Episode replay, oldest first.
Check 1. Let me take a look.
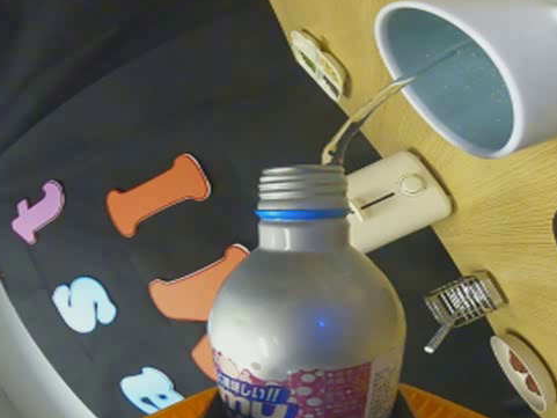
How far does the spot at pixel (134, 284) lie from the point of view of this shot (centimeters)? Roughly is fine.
Approximately 87 centimeters.

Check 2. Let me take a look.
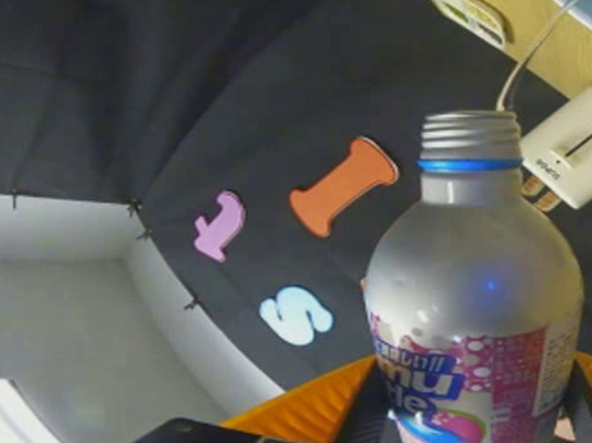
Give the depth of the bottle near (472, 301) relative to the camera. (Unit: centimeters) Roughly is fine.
Approximately 9 centimeters.

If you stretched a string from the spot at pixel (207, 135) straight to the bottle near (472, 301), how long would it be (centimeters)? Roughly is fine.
Approximately 104 centimeters.

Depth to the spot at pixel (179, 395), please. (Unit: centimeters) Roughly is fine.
Approximately 176 centimeters.

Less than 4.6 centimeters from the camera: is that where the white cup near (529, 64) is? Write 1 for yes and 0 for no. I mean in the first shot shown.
0

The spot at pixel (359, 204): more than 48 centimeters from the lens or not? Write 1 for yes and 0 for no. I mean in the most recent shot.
1

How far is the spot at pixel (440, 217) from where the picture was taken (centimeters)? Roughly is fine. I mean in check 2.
Approximately 10 centimeters.

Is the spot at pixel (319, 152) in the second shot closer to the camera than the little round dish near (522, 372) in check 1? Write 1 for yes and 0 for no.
0

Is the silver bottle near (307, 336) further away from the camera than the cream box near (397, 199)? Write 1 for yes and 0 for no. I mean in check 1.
0

